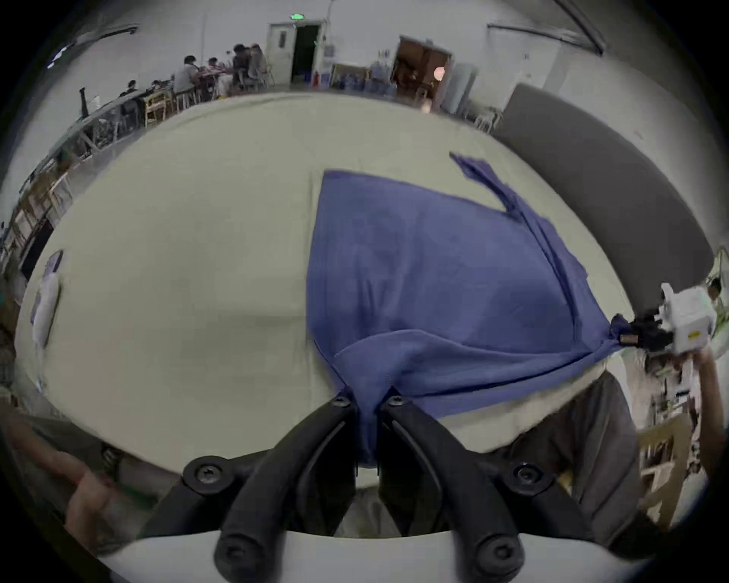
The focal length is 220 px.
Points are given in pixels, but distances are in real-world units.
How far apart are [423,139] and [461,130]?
0.553 m

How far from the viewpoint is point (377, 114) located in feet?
2.079

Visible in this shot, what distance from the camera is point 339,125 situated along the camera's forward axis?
0.476m

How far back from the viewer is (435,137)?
1.904 ft

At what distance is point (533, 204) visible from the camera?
18.71 inches

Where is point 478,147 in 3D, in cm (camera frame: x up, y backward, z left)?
(58.9, -67.2, -46.0)

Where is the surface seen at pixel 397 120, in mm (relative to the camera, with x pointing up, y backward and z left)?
(628, -623, -118)

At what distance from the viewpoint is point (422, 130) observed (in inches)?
23.68

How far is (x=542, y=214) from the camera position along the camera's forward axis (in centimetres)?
45.1

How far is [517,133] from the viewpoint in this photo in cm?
84.5

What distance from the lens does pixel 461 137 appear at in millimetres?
706

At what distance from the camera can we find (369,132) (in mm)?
473

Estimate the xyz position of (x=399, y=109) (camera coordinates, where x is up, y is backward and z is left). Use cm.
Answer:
(90.1, -80.6, -17.0)
